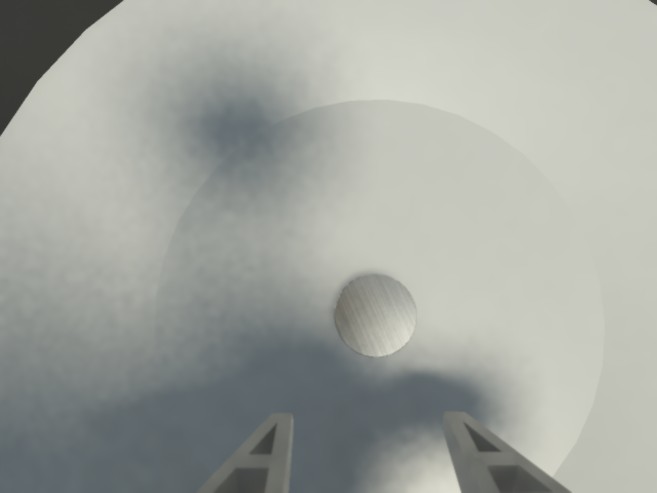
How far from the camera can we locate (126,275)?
12.2 cm

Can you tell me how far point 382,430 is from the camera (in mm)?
118

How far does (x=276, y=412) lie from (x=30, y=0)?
161mm

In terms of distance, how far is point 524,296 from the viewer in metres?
0.12

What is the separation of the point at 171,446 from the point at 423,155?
113 millimetres

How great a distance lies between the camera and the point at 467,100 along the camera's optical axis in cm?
12.9

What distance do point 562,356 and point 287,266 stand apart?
84 millimetres

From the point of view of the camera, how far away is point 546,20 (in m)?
0.12

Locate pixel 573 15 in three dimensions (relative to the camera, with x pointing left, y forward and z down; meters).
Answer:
(-0.071, 0.120, -0.067)

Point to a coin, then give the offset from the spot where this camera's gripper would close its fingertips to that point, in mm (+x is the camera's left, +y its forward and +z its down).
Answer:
(375, 315), offset (-4, 21, -21)

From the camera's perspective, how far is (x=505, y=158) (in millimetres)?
128

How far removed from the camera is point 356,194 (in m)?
0.13

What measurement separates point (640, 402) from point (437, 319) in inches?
2.29

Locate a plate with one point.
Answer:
[303,186]

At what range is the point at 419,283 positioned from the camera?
4.85 inches

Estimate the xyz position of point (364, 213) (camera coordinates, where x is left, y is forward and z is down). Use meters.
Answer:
(-0.011, 0.127, -0.010)
